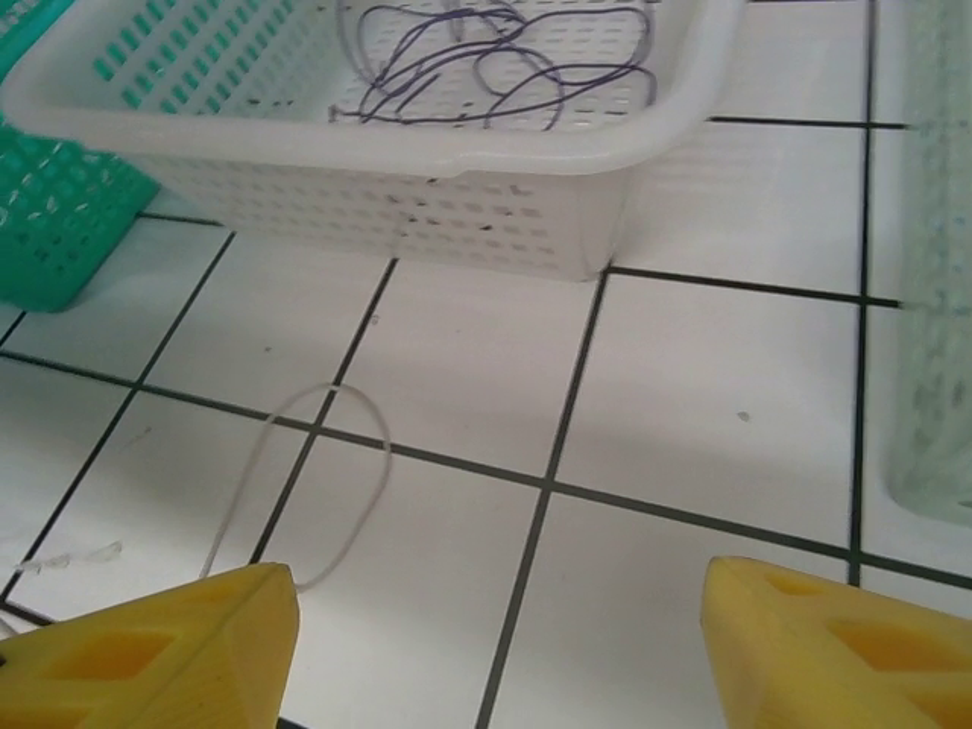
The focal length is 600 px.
If the teal basket at pixel (72, 201) were pushed sideways toward the image's nearest edge, would it go left or right? left
Which half of the photo would a careless crop have to discard to lose the part of the teal basket at pixel (72, 201), left or right? left
